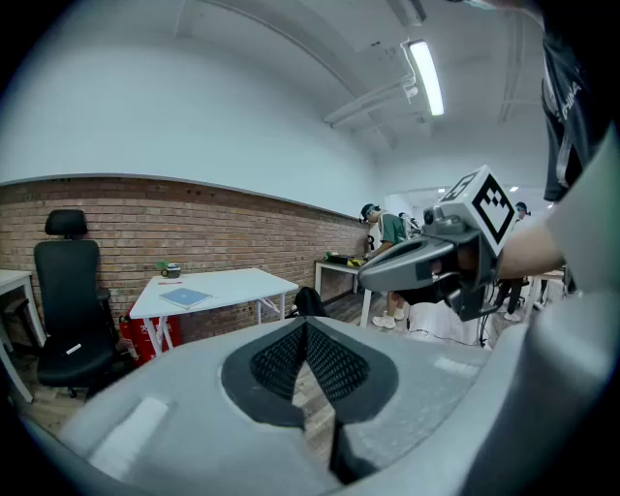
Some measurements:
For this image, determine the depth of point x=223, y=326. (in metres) 1.17 m
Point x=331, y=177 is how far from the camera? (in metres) 1.94 m
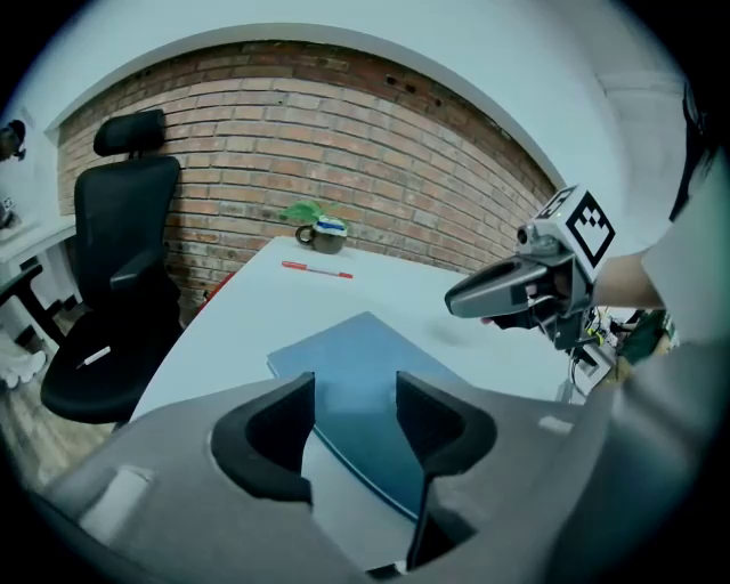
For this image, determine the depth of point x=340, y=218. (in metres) 0.60 m
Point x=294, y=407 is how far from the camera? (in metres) 0.07 m
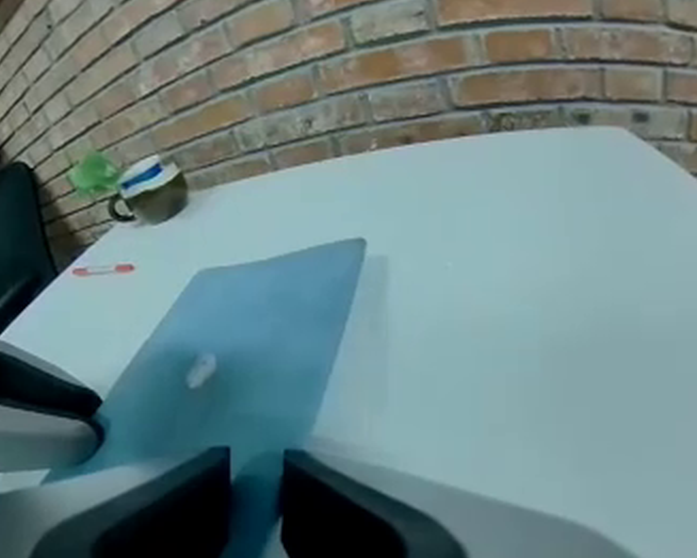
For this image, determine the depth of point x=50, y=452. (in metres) 0.10 m
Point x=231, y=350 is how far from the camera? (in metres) 0.18 m
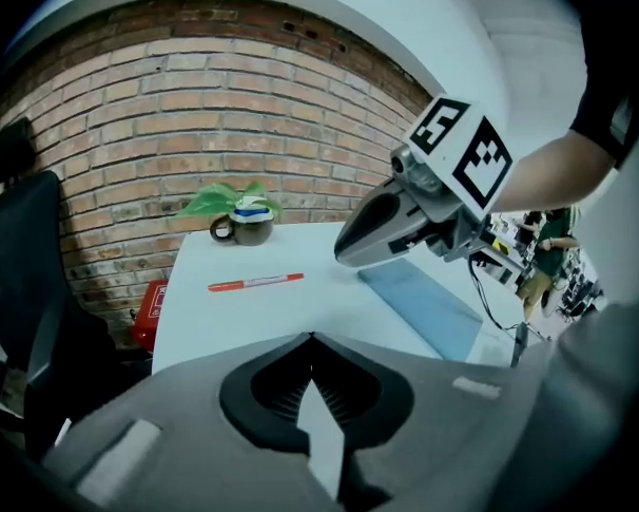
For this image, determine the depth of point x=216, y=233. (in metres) 0.29 m
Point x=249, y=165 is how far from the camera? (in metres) 0.41 m
